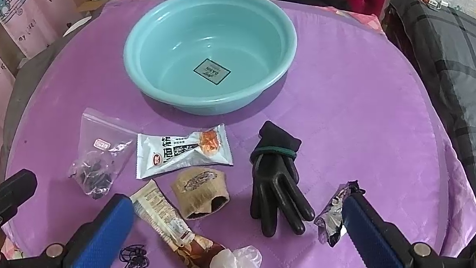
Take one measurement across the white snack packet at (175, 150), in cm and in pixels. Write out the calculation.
Actual span ≈ 13.5 cm
Opposite edges: (136, 156), (227, 143)
Span in the image = sqrt((227 - 136)^2 + (156 - 143)^2) = 92 px
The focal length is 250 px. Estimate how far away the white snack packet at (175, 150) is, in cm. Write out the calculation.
Depth = focal length * actual span / span in the image = 250 * 13.5 / 92 = 36.7 cm
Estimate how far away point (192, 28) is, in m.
0.465
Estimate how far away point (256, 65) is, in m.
0.452
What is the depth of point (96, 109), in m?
0.411
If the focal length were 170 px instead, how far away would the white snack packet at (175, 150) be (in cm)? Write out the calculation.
Depth = focal length * actual span / span in the image = 170 * 13.5 / 92 = 24.9 cm
